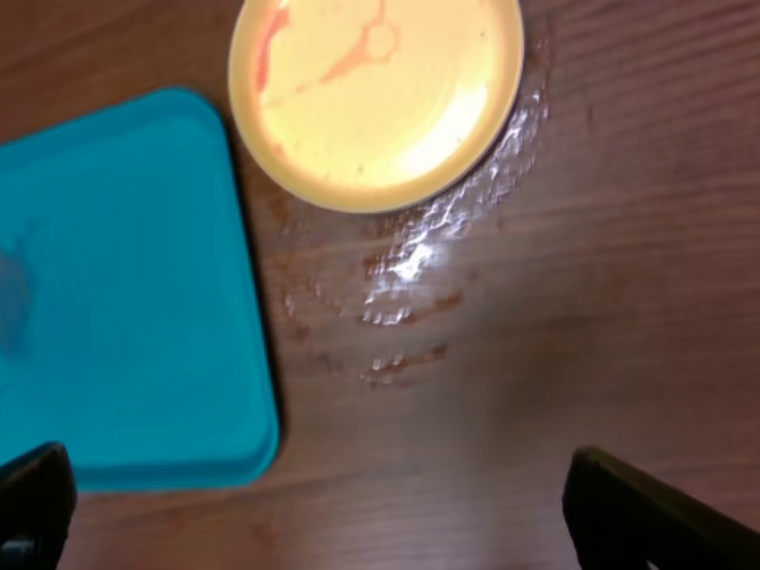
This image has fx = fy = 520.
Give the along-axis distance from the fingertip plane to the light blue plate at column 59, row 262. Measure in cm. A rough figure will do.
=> 34
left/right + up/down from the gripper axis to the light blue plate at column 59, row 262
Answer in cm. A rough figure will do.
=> left: 23, down: 10
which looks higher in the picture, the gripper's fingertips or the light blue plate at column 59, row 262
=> the light blue plate at column 59, row 262
